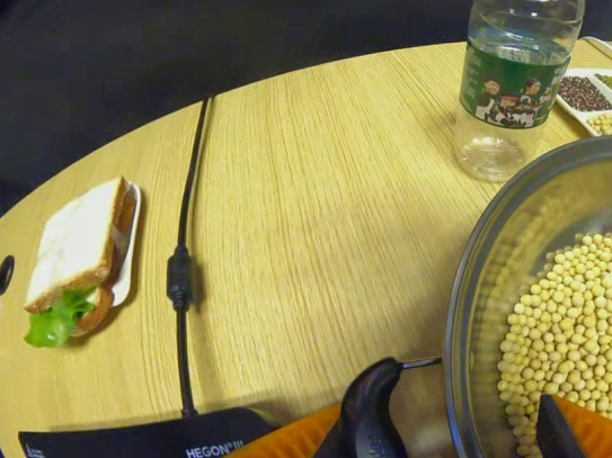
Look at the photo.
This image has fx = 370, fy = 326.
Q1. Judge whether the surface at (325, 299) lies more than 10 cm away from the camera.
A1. yep

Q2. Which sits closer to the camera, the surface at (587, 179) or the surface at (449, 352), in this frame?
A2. the surface at (449, 352)

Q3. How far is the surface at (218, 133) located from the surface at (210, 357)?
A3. 24.4 cm

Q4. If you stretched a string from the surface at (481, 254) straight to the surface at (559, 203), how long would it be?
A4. 7.3 cm

